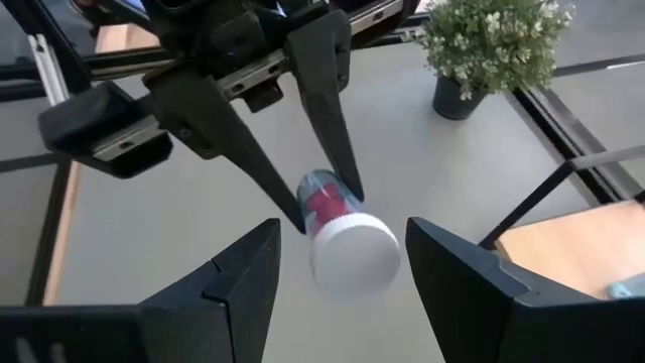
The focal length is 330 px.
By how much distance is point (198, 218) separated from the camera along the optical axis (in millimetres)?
436

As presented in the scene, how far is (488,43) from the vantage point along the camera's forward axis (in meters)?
0.39

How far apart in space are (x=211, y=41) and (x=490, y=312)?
0.14 meters

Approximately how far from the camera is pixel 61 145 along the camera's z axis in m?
0.14

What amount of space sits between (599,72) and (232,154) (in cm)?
260.3

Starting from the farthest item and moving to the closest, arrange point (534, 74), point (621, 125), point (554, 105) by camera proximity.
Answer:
point (621, 125) → point (554, 105) → point (534, 74)

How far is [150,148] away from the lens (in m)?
0.17

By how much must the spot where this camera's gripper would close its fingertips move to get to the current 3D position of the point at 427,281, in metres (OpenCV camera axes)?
(0.020, 0.010, -0.017)

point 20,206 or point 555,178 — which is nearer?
point 555,178

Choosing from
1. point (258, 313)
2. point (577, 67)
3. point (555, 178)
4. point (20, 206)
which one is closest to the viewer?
point (258, 313)

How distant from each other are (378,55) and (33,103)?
2.026ft

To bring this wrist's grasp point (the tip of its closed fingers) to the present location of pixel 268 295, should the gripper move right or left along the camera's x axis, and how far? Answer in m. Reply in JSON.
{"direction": "left", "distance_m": 0.024}

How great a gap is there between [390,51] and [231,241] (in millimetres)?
467

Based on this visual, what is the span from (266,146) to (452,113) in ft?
0.99

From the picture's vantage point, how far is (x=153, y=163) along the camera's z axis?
6.91 inches

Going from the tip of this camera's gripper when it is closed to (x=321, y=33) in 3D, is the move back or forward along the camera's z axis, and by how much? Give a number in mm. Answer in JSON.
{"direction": "forward", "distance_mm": 24}

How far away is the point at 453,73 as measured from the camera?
420mm

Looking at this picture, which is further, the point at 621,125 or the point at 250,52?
the point at 621,125

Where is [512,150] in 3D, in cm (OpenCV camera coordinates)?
(29.9, -4.7, 51.0)

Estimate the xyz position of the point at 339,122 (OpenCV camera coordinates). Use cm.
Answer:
(0.7, -2.4, 13.3)

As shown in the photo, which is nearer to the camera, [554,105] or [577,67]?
[554,105]

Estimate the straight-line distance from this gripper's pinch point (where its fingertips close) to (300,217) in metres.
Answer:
0.03

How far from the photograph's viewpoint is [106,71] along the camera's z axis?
588 millimetres

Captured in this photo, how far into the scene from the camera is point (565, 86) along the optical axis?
74.31 inches

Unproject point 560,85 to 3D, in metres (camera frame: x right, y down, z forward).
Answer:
(1.396, -0.557, 1.890)

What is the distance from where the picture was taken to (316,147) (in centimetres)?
50.4

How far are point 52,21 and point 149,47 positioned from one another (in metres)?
0.15
